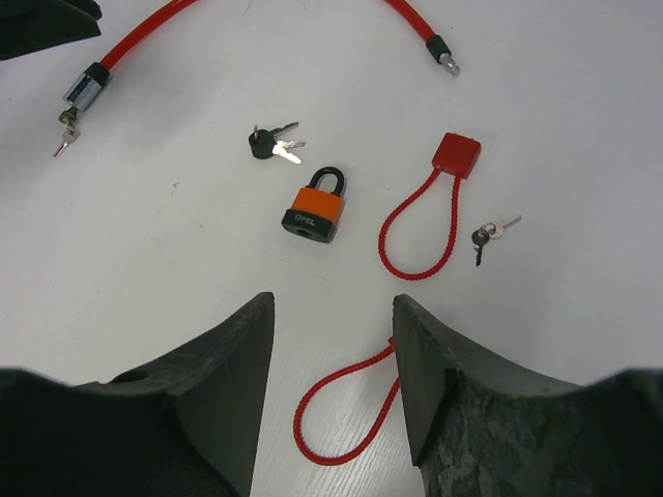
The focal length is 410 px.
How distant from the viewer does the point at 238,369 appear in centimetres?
9.6

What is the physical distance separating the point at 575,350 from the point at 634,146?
185 millimetres

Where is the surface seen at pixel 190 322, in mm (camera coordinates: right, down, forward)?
(-135, 64, 376)

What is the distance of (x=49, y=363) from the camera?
39.3 cm

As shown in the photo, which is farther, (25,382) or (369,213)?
(369,213)

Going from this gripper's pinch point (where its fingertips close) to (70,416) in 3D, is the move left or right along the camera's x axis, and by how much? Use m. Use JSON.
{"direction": "left", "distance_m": 0.027}

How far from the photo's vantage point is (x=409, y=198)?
367 millimetres

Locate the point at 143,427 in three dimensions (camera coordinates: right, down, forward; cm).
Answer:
(-2.5, 2.2, 5.2)

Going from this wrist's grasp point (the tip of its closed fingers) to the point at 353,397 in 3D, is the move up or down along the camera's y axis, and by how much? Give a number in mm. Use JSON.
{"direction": "down", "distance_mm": 97}

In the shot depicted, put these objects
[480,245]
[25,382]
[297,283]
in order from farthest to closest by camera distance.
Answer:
[297,283] → [480,245] → [25,382]

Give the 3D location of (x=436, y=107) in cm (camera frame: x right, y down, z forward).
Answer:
(9.9, -14.2, 39.3)

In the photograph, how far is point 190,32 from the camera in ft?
1.629

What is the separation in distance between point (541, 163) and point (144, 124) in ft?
1.383

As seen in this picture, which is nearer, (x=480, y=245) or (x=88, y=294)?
(x=480, y=245)

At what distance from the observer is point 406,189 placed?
0.373 metres

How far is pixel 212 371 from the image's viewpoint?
0.258 feet

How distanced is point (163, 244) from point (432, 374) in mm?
375

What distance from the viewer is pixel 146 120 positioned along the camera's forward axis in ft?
1.527

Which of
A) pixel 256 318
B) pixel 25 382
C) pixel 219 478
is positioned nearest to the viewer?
pixel 25 382

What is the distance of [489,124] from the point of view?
0.376 meters

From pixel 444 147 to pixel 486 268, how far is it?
0.113 m

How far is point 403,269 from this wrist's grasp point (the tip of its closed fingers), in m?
0.209

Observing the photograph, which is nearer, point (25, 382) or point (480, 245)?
point (25, 382)

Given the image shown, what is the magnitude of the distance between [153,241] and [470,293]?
310 millimetres

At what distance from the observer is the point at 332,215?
1.180 ft

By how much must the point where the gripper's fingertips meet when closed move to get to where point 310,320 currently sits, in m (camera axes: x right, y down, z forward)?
(-0.021, 0.040, 0.203)

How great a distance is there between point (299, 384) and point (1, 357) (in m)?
0.317
